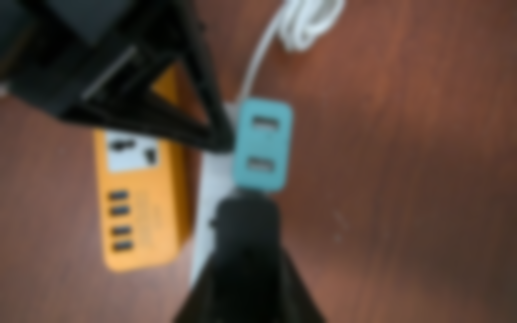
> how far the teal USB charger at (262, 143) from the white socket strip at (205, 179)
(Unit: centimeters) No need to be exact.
6
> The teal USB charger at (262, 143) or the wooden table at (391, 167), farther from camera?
wooden table
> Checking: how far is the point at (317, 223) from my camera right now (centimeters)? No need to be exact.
16
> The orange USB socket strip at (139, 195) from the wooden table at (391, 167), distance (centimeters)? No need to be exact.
21
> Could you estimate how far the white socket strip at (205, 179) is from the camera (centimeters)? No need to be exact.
13
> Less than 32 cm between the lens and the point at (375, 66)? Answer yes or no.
yes
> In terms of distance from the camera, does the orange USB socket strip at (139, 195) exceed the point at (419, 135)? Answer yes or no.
no
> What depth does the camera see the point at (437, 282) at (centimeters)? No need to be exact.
17
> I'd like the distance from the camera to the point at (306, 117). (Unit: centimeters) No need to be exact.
17
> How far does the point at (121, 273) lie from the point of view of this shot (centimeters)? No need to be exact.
15
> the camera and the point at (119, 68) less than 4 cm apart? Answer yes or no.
no
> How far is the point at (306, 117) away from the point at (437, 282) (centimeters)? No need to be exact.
19
